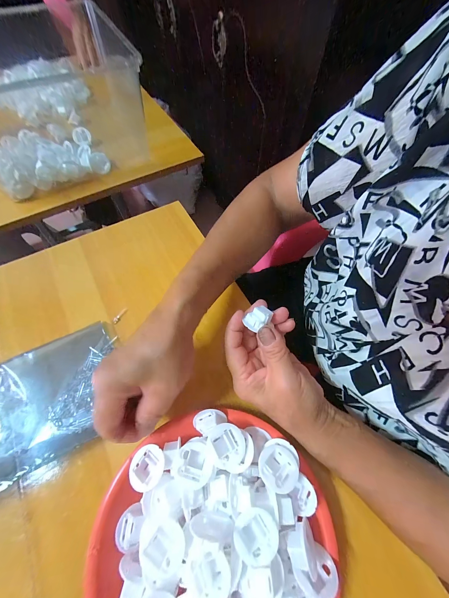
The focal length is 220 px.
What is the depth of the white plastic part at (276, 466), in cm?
19.3
